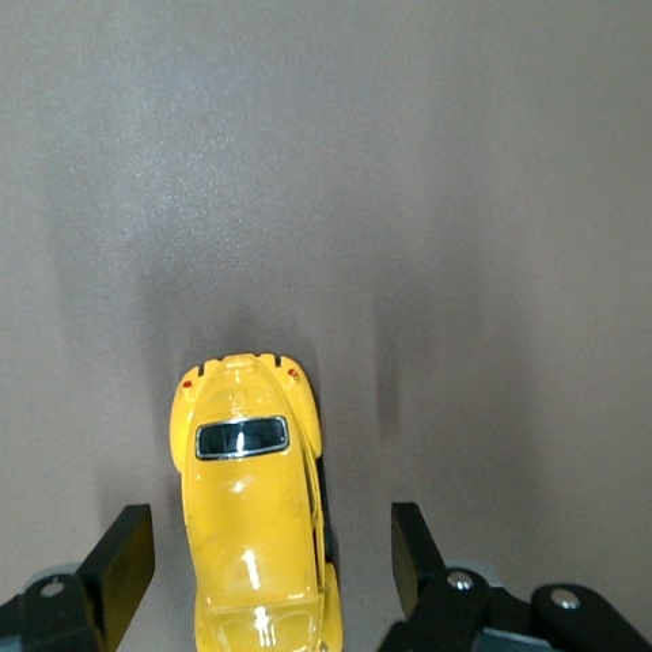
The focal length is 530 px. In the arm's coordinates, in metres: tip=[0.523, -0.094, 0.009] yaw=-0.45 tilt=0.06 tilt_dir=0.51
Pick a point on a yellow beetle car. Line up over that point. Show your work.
Yellow beetle car: pixel (257, 516)
Where the gripper would land: (273, 519)
Error right in the image ~ -0.004 m
Error up in the image ~ 0.006 m
Image right, in the arm's axes = (cos(yaw), sin(yaw)) = (cos(-0.45), sin(-0.45)) = (0.900, -0.435)
Image up, in the arm's axes = (-sin(yaw), cos(yaw)) = (0.435, 0.900)
Move = error right * image right + error up * image up = -0.004 * (0.900, -0.435) + 0.006 * (0.435, 0.900) = (-0.001, 0.007) m
Goal = tip + move = (0.523, -0.094) + (-0.001, 0.007) = (0.522, -0.087) m
Distance to move = sqrt((-0.001)**2 + 0.007**2) = 0.007 m
Lined up before moving (within 0.02 m)? 0.007 < 0.02, so yes
